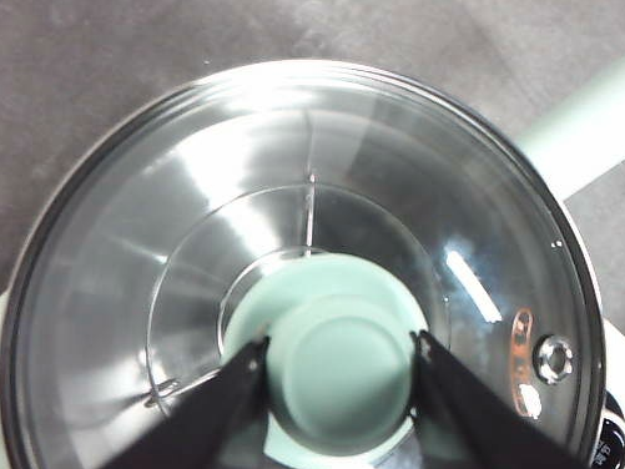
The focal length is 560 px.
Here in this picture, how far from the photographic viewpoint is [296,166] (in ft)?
0.570

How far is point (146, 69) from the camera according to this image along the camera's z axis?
0.295 m

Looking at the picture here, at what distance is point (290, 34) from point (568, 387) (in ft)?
0.744

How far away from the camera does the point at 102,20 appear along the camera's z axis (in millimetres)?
294

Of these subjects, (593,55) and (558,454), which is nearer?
(558,454)

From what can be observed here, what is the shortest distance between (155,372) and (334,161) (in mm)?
83

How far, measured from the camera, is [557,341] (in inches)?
6.17

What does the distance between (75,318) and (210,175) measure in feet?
0.176

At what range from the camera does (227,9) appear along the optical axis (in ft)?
0.987

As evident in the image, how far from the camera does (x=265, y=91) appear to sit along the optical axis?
0.157 m

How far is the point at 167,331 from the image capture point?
6.92 inches

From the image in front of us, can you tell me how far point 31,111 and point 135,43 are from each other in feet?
0.201

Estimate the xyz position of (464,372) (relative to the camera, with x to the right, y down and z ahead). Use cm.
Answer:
(2.7, 2.4, 9.9)

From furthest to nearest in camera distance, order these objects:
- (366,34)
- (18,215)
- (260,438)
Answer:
(366,34), (18,215), (260,438)

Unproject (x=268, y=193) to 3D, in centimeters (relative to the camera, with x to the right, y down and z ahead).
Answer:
(-1.4, -1.3, 17.7)

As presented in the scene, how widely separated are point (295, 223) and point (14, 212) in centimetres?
17.5

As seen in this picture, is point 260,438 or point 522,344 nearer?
point 260,438

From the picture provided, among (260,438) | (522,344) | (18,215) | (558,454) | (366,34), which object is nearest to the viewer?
(558,454)

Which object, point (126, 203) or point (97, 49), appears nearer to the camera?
point (126, 203)

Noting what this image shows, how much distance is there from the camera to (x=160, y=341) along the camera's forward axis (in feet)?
0.574

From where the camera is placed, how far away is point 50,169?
0.942 ft

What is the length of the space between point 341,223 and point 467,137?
0.152ft

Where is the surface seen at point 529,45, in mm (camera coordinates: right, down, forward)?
(124, -108, 316)
